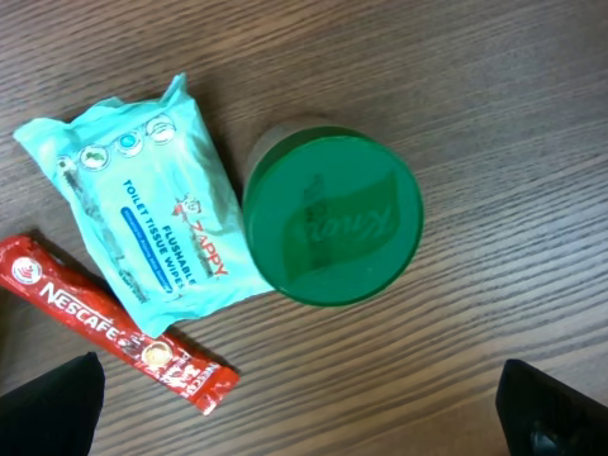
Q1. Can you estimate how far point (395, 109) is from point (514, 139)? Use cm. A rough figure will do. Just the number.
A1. 7

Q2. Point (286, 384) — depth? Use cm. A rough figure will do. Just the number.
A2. 27

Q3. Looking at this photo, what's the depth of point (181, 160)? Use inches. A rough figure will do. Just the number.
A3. 7

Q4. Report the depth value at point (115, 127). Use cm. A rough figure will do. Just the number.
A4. 18

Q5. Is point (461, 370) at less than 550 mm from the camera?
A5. yes

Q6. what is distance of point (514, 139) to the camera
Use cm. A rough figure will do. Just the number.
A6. 24

